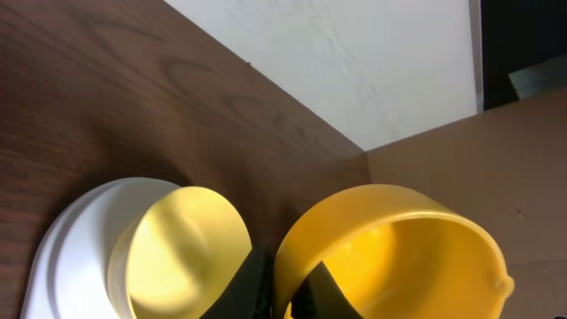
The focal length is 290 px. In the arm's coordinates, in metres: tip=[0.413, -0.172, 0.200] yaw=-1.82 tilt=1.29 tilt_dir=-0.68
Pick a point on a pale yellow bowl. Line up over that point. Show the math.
Pale yellow bowl: pixel (180, 252)
Going straight down, the gripper lands at: (51, 303)
Offset right in the picture: about 0.079 m
Offset up in the picture: about 0.051 m
Picture right, in the arm's axes = (cos(yaw), sin(yaw)) = (cos(-1.82), sin(-1.82)) = (-0.247, -0.969)
Picture up, in the arm's axes = (-sin(yaw), cos(yaw)) = (0.969, -0.247)
Move = offset right * picture right + offset up * picture up = 0.079 * (-0.247, -0.969) + 0.051 * (0.969, -0.247) = (0.030, -0.089) m
New position = tip + move = (0.413, -0.172) + (0.030, -0.089) = (0.443, -0.261) m
Distance to move = sqrt(0.030^2 + (-0.089)^2) = 0.094 m
Lined up already (within 0.02 m)? 0.094 >= 0.02, so no
